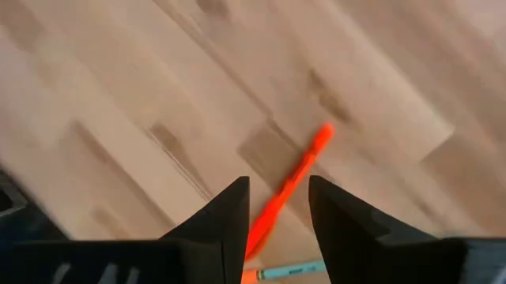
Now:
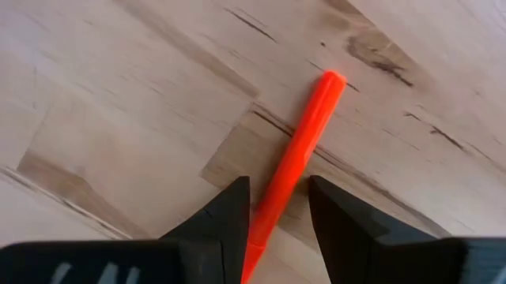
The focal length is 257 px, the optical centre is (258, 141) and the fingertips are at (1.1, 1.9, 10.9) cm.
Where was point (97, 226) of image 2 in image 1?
[186, 177]
